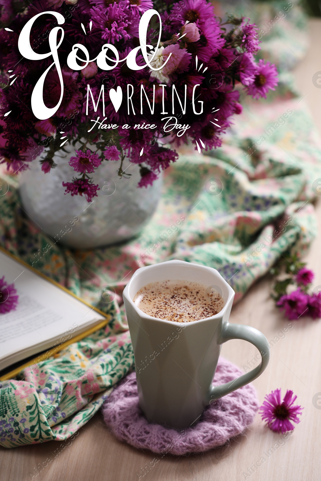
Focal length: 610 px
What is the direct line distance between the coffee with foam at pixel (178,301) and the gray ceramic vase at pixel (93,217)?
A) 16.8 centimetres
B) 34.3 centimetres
A
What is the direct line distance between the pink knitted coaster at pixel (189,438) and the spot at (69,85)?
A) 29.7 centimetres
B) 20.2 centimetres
A
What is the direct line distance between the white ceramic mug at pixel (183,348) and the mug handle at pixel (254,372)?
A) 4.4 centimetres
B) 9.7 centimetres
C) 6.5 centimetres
C
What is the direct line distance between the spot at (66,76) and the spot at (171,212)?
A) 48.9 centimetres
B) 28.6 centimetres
B
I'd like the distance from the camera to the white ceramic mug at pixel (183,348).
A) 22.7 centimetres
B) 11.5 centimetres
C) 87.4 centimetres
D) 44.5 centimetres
D
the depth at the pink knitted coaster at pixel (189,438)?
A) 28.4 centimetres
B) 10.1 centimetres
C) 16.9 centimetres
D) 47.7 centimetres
D
